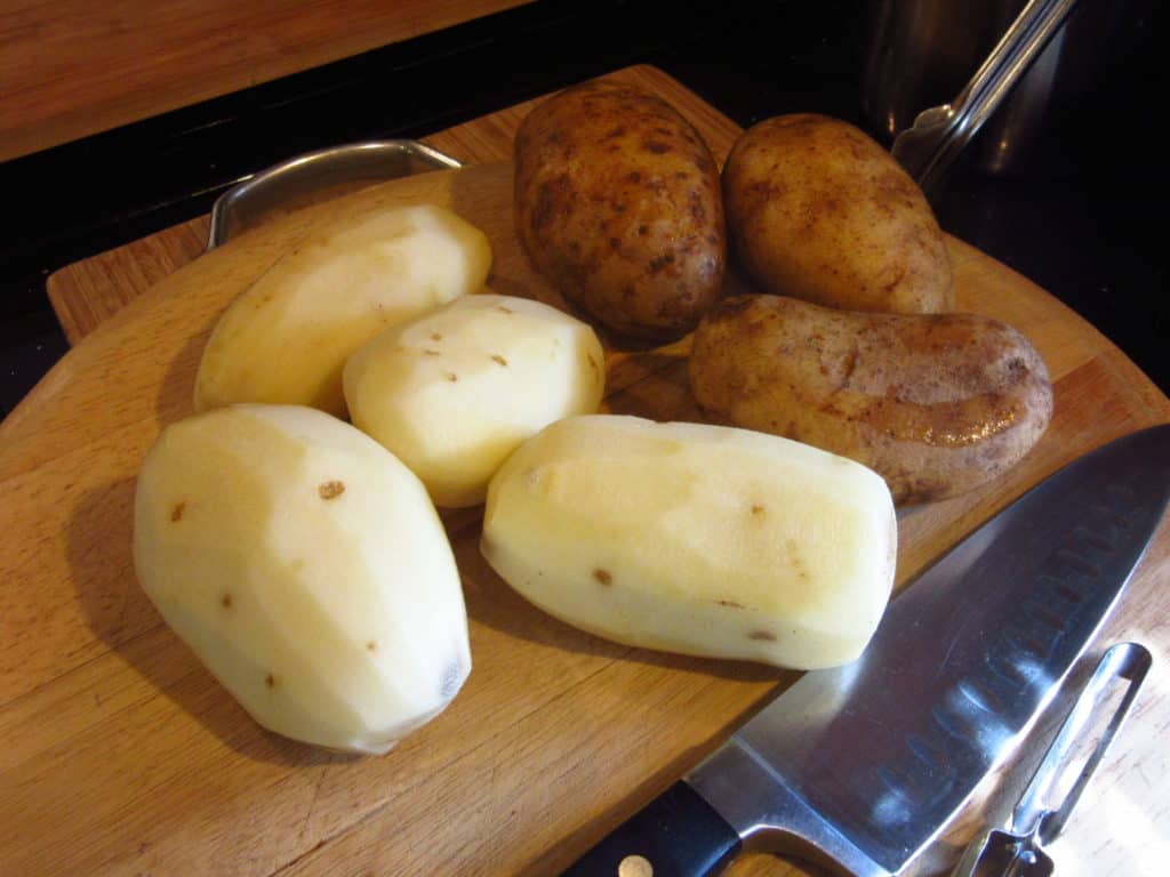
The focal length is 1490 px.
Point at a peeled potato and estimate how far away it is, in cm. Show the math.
Position in the image: (695, 538)
Edges: (488, 503), (891, 573)
Span in the image = √((891 − 488)² + (573 − 503)²) = 409 px
Real span ≈ 10.8 cm
Distance from the camera = focal length × real span / span in the image = 1490 × 10.8 / 409 = 39.3 cm
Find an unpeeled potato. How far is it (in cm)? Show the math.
Position in the image: (875, 386)
Edges: (692, 351), (1047, 421)
Span in the image = √((1047 − 692)² + (421 − 351)²) = 362 px
Real span ≈ 10.6 cm
Distance from the camera = focal length × real span / span in the image = 1490 × 10.6 / 362 = 43.6 cm
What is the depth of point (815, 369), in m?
0.439
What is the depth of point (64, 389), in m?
0.475
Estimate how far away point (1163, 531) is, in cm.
44.9
